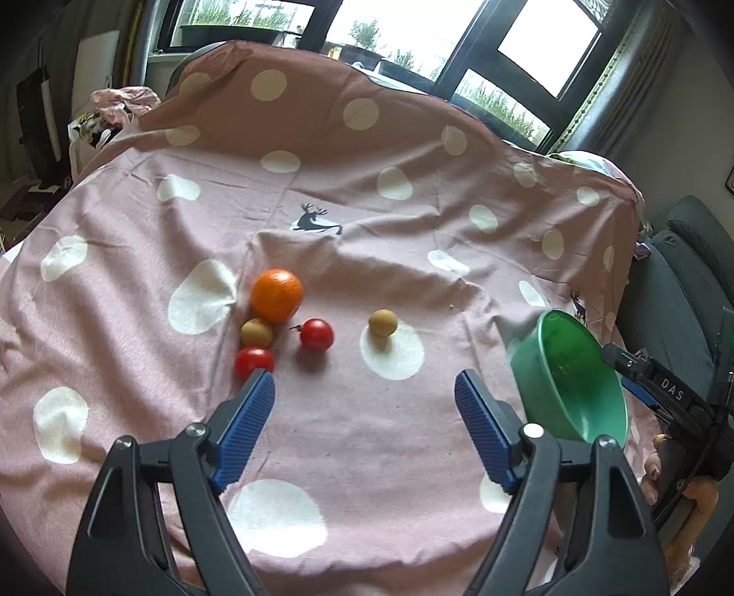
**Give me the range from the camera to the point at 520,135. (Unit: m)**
About 1.135 m.

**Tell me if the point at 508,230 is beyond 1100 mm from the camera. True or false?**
False

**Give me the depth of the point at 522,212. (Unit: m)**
It's 0.543 m away.

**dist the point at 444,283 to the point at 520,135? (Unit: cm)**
136.9 cm or so.

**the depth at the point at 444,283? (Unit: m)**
0.325 m or so.

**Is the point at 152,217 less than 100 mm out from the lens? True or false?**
False

